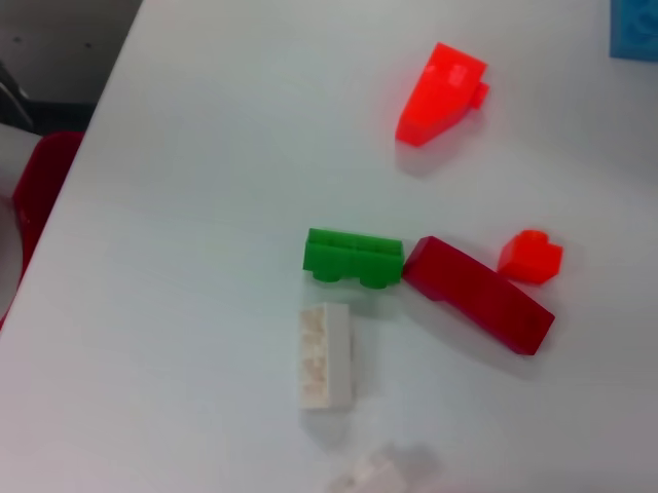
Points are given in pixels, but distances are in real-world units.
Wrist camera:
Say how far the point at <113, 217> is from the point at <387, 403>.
10.8 centimeters.
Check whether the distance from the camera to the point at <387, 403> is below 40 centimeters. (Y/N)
Y.
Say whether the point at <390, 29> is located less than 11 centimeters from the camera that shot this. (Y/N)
N.
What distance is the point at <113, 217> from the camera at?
20.8 centimeters.
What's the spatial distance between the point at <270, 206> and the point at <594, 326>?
11.3 centimeters.
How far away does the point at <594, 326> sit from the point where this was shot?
20.3 centimeters.
